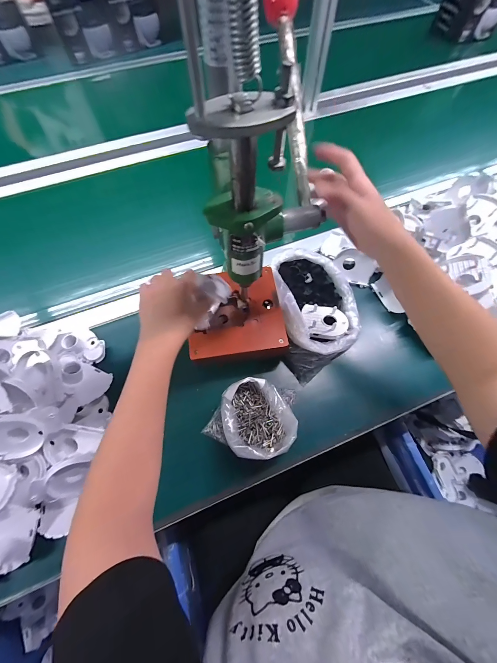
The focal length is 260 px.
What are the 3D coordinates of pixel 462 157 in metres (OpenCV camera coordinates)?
(0.812, -0.661, 0.978)

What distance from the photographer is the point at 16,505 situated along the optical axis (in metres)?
0.34

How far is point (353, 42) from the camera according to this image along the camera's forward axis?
1.24 meters

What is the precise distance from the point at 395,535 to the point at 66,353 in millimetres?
504

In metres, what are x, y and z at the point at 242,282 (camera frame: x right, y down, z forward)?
(-0.008, -0.063, 0.333)

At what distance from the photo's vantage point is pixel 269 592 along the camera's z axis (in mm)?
235

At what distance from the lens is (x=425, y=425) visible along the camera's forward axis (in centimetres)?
76.4

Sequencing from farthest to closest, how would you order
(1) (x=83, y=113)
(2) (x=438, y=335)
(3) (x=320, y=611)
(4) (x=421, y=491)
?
(1) (x=83, y=113) → (4) (x=421, y=491) → (2) (x=438, y=335) → (3) (x=320, y=611)

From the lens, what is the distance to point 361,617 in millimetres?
208

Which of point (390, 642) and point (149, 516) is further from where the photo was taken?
point (149, 516)

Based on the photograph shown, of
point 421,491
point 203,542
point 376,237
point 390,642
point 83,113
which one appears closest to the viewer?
point 390,642

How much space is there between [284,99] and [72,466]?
0.44 metres

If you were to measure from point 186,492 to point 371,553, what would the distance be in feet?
0.76

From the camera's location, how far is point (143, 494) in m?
0.27

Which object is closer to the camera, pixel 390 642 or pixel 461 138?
pixel 390 642

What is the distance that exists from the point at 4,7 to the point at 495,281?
4.859 ft

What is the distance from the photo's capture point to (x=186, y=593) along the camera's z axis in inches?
16.87

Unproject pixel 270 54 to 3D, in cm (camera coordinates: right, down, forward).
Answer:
(2.3, -29.7, 27.6)

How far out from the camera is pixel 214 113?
17.0 centimetres

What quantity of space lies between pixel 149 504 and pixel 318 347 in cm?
30.5

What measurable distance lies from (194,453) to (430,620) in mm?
294

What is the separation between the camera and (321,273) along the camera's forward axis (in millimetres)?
503

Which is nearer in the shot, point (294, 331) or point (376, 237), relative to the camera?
point (376, 237)
